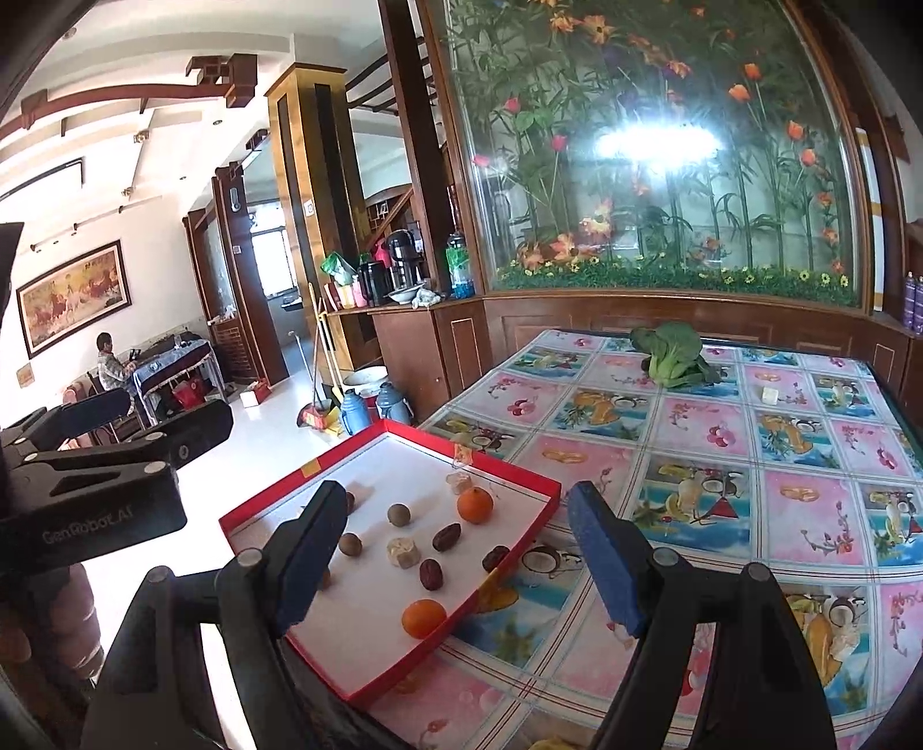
Out of the red-rimmed white tray and the tangerine near (476, 503), the one further from the camera is the tangerine.
